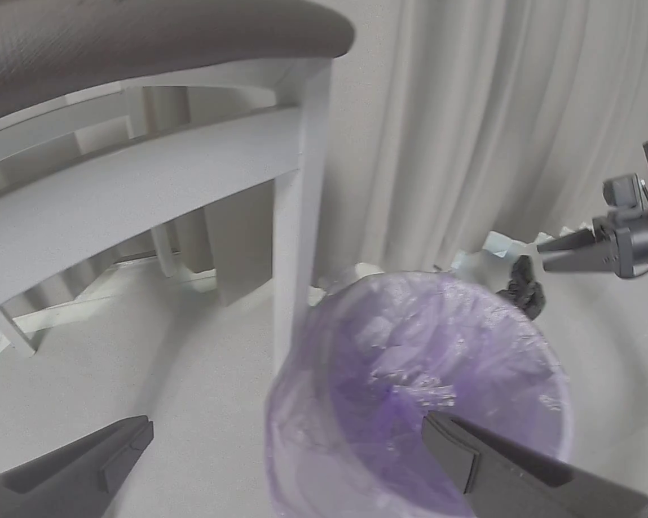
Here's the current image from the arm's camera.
- I'd like to know the distance between the point at (185,392) and the point at (238,332). Use mm. Answer in JSON.
- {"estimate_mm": 144}
- When you look at this photo, can you tell me which of the two, the point at (395,177) or the point at (485,206), is positioned farther away from the camera that took it? Answer in JSON.
- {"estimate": "point at (485,206)"}
- Tell me how far into the scene the point at (238,332) sits, measured from the camera. Use mm. Answer in JSON.
- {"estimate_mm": 498}
- With the point at (47,136) as zero, what's the depth of the point at (185,392)? Use mm. Answer in JSON.
- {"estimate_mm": 124}
- the camera and the point at (349,26) more than 200 mm apart? Answer in JSON.
- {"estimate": false}
- Could you work out the distance between the point at (47,136) and the point at (208,473)? Use mm. Answer in JSON.
- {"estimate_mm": 509}
- If I drew a straight line from the point at (349,26) to the point at (395,177), how long would it be? Use mm. Answer in JSON.
- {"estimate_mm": 404}
